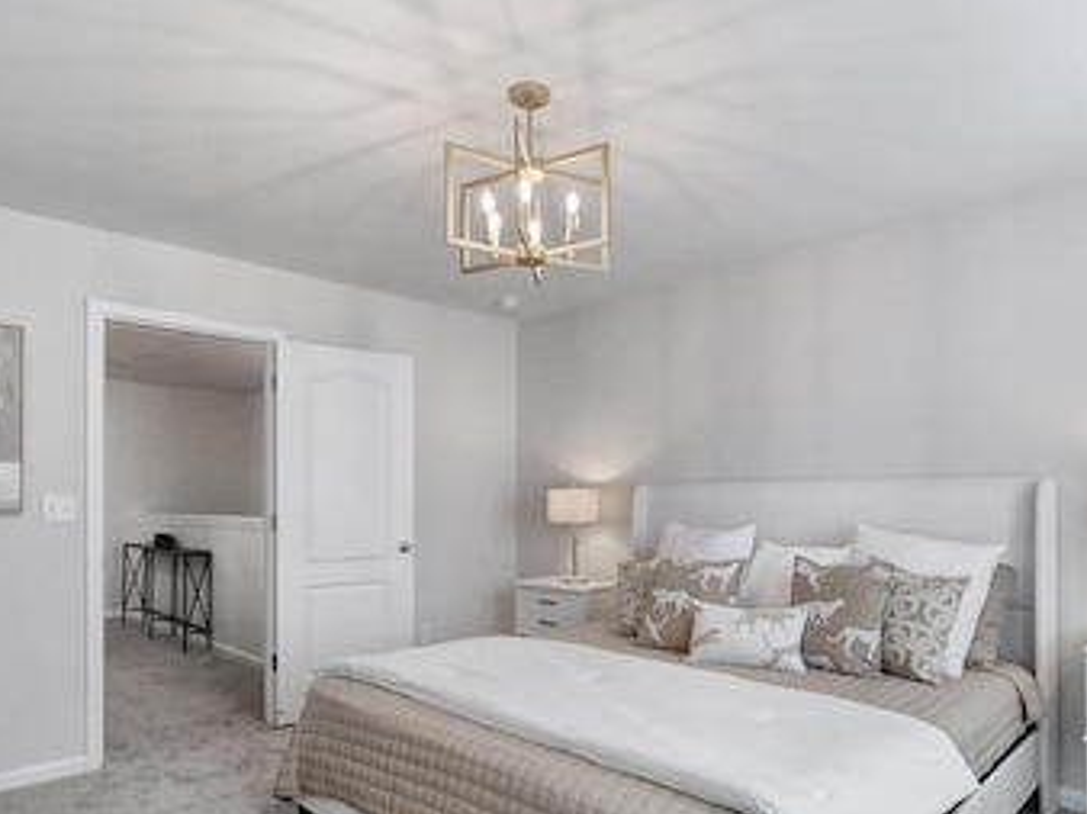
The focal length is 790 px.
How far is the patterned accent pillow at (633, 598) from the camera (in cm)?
346.0
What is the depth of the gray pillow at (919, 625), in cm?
269.7
